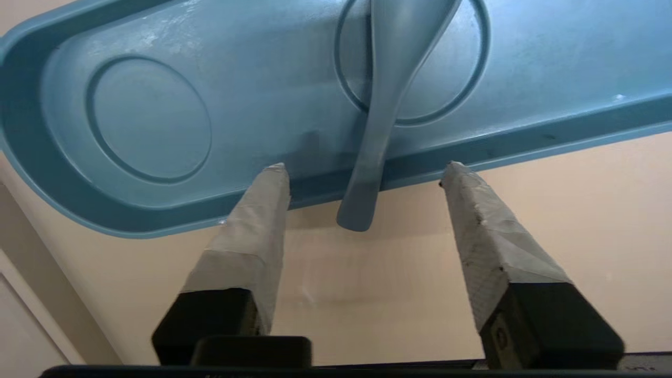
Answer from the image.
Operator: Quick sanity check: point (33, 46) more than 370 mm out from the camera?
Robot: no
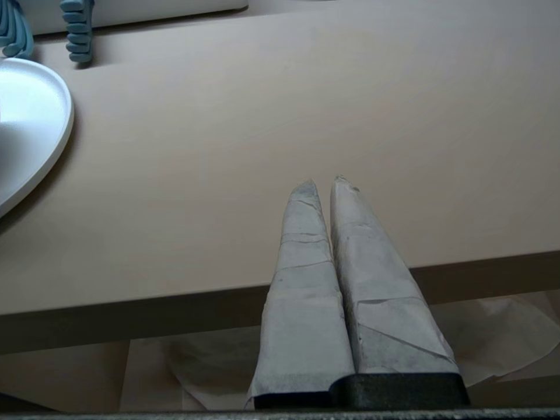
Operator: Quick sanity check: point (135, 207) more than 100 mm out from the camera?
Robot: yes
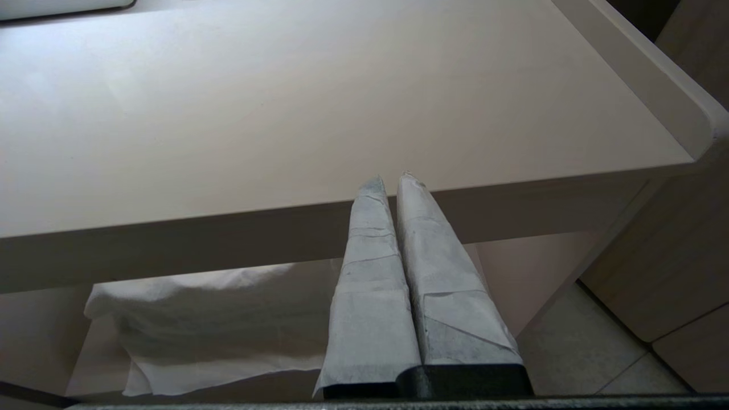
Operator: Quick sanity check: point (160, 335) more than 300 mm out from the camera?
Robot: yes
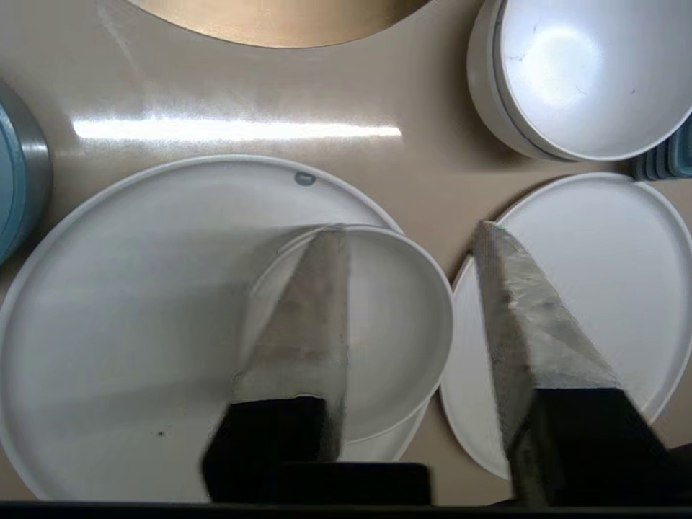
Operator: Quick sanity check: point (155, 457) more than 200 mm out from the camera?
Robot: yes
